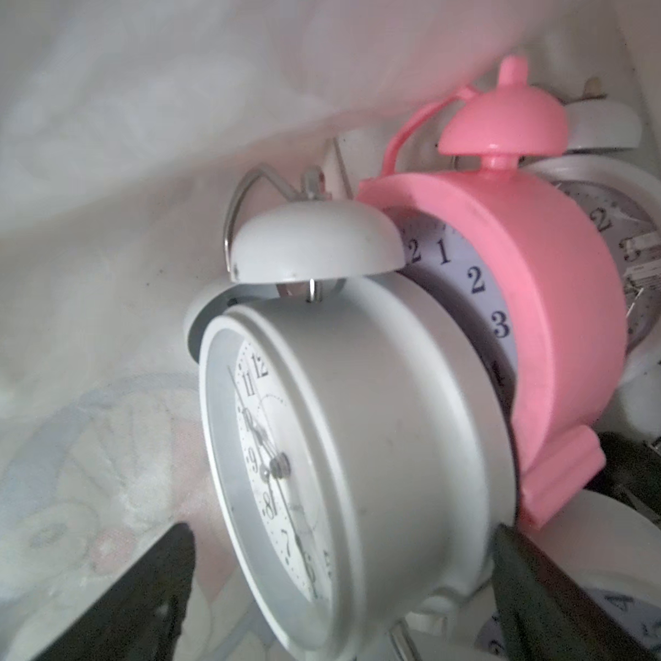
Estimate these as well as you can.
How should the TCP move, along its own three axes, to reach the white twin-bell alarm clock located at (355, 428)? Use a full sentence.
In the end effector's own frame, reaching the white twin-bell alarm clock located at (355, 428) takes a move of 0.0 cm left, 3.3 cm up and 0.3 cm forward.
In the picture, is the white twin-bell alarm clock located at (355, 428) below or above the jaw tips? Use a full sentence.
The white twin-bell alarm clock located at (355, 428) appears above the jaw tips in the picture.
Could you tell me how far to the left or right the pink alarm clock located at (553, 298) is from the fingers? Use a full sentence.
Compared with the fingertips, the pink alarm clock located at (553, 298) sits off to the side by 4.8 cm right.
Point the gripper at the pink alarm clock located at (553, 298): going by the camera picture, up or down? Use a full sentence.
In image space, the end effector points at the pink alarm clock located at (553, 298) after moving up.
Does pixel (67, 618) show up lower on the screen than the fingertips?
Yes.
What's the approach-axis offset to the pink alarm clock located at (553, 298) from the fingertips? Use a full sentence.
The remaining forward travel before the fingers are even with the pink alarm clock located at (553, 298) is 2.2 cm.
